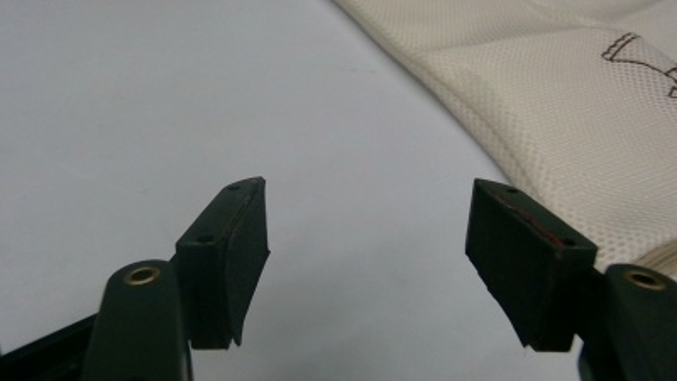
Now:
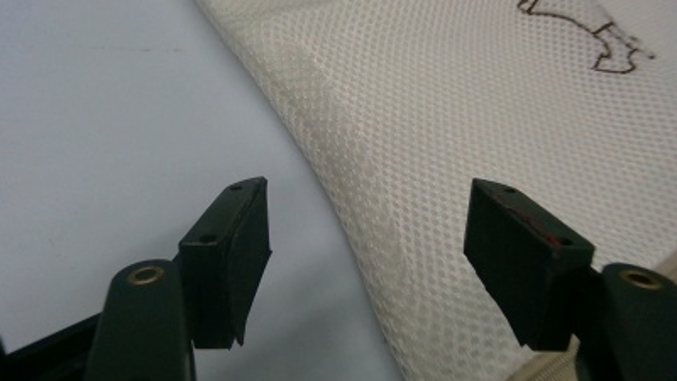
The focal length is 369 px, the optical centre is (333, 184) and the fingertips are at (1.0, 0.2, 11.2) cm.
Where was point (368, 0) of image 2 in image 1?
[501, 45]
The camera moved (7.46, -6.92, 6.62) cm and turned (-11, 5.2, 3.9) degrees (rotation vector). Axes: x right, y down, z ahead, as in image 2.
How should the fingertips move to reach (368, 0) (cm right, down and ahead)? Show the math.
Same point in image 1: (501, 45)
Lens distortion: small
With the camera's turn undone = (501, 45) rotated by (11, -5.2, -3.9) degrees = (464, -47)
Disparity in x = 464 - 368 = 96 px
Pixels from centre = 464 - 333 = 131 px
Depth = (focal length * move right - pixels from centre * move ahead) / disparity = (369 * 7.46 - 131 * 6.62) / 96 = (2752.74 - 867.22) / 96 = 1885.52 / 96 = 19.6 cm
Right of the camera = (x - centre x) * depth / focal length = (368 - 333) * 19.6 / 369 = 1.9 cm
Down from the camera = (y - centre y) * depth / focal length = (0 - 184) * 19.6 / 369 = -9.8 cm
Offset = (right, down, depth) - fingertips = (1.9, -9.8, 19.6) - (1.0, 0.2, 11.2) = (0.9, -10.0, 8.4) cm
Between the fingers? no
